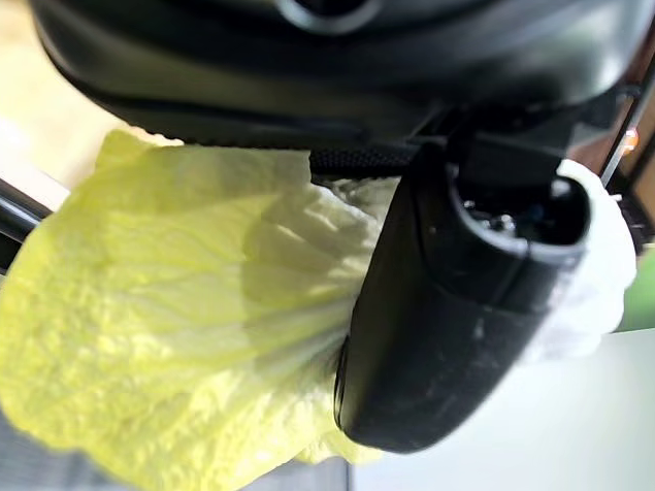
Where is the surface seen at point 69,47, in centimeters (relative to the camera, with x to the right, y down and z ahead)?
(-3.4, -2.6, 4.4)

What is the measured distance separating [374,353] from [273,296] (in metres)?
0.031

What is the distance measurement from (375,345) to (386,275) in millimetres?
17

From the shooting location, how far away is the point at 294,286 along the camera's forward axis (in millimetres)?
84

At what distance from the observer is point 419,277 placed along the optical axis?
5.5cm

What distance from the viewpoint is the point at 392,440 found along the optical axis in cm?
7.8

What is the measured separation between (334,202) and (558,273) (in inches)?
2.05

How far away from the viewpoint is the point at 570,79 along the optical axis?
4.2cm

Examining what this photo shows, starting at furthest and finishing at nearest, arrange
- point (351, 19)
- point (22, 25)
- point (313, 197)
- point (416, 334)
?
1. point (22, 25)
2. point (313, 197)
3. point (416, 334)
4. point (351, 19)

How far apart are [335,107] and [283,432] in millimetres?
96

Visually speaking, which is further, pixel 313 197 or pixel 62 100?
pixel 62 100

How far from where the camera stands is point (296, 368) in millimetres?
89

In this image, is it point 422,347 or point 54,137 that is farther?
point 54,137

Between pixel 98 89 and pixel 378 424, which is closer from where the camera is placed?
pixel 98 89

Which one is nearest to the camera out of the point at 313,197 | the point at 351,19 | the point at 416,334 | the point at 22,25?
the point at 351,19

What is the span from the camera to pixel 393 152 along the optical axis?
0.076m

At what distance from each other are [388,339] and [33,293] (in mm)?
101

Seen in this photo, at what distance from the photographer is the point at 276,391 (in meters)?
0.091

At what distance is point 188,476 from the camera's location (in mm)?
94

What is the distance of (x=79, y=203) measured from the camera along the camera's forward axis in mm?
95

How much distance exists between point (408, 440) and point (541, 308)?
0.048 m

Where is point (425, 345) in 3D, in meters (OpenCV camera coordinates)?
(0.019, 0.019, 0.059)

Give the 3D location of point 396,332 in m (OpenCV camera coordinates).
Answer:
(0.014, 0.018, 0.062)
